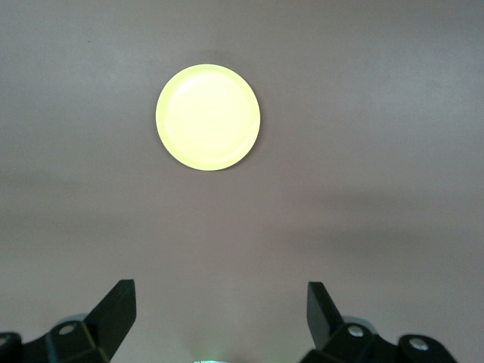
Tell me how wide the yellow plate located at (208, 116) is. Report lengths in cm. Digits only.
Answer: 18.6
